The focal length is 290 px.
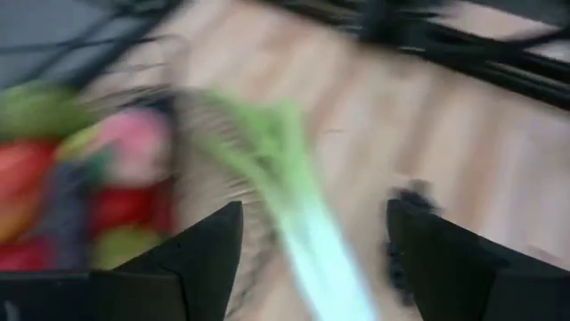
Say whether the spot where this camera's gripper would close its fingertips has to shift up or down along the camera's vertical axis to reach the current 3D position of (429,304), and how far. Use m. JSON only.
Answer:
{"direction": "down", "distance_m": 0.020}

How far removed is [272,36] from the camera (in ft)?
1.68

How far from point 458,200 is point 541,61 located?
276 mm

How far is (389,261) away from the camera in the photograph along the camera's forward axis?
329mm

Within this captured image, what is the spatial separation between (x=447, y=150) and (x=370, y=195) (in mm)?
138

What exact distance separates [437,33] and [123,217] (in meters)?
0.54

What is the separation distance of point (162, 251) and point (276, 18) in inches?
21.73

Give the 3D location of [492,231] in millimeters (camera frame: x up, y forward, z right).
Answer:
(-83, 348, 251)

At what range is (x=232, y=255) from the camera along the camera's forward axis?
92 mm

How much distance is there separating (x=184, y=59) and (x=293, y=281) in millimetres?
389

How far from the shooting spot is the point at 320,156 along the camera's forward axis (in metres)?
0.40

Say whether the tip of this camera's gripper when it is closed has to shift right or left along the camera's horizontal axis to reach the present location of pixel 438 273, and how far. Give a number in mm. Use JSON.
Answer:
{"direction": "right", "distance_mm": 30}

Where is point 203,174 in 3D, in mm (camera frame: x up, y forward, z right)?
(-14, 376, -110)

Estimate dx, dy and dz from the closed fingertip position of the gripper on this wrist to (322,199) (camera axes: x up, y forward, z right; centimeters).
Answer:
(-2.6, 25.6, 3.4)

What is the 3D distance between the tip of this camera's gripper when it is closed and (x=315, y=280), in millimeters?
205

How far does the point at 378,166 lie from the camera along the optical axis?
389mm

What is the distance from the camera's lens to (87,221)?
25.1 centimetres

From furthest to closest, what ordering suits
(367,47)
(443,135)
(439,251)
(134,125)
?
(367,47) → (443,135) → (134,125) → (439,251)

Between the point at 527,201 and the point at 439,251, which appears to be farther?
the point at 527,201

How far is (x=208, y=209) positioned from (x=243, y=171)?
66mm

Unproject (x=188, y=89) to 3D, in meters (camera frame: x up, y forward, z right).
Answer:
(0.115, 0.450, -0.155)

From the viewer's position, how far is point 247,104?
0.44 m

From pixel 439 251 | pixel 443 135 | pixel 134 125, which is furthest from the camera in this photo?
pixel 443 135

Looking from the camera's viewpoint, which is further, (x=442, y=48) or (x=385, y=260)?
(x=442, y=48)

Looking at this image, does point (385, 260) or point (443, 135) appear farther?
point (443, 135)

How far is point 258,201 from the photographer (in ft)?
1.18

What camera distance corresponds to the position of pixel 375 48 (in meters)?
0.50
